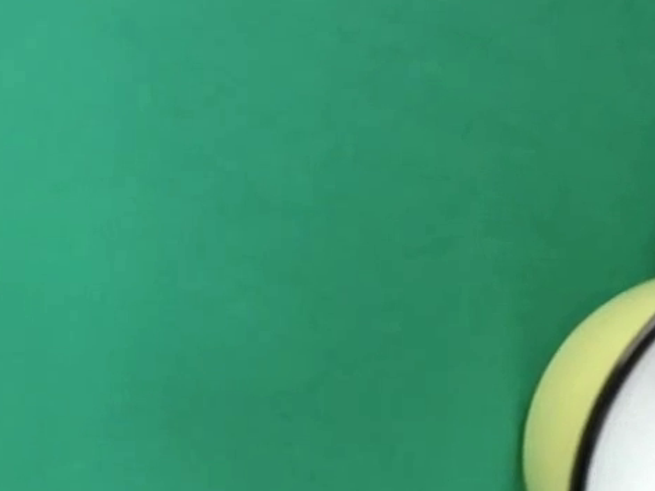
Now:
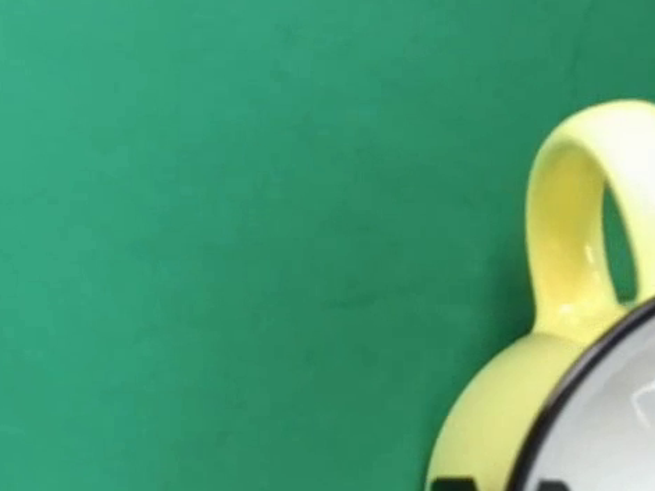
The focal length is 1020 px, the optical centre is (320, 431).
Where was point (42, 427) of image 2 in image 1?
[149, 389]
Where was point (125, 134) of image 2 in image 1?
[204, 106]
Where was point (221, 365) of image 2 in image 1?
[310, 317]
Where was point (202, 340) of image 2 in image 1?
[290, 295]
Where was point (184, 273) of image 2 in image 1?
[269, 233]
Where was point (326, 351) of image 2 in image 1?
[408, 296]
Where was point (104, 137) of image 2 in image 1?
[184, 110]
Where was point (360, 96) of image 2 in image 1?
[424, 48]
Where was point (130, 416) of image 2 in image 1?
[229, 372]
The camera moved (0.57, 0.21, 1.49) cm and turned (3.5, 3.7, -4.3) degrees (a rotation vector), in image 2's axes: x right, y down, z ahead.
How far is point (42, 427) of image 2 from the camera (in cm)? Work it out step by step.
Same point in image 1: (149, 389)
Lens distortion: small
With the camera's turn undone = (149, 389) rotated by (-3.5, -3.7, 4.3) degrees = (82, 436)
Disparity in x = 82 - 42 = 40 px
Pixels from centre = 82 - 320 = -238 px
Depth = (focal length · move right - pixels from centre · move ahead) / disparity = (1020 · 0.57 - (-238) · 1.49) / 40 = (581.4 - (-354.62)) / 40 = 936.02 / 40 = 23.4 cm
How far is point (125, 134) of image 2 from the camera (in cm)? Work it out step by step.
Same point in image 1: (204, 106)
Lens distortion: small
With the camera's turn undone = (204, 106) rotated by (-3.5, -3.7, 4.3) degrees = (162, 161)
Disparity in x = 162 - 125 = 37 px
Pixels from centre = 162 - 320 = -158 px
Depth = (focal length · move right - pixels from centre · move ahead) / disparity = (1020 · 0.57 - (-158) · 1.49) / 37 = (581.4 - (-235.42)) / 37 = 816.82 / 37 = 22.1 cm
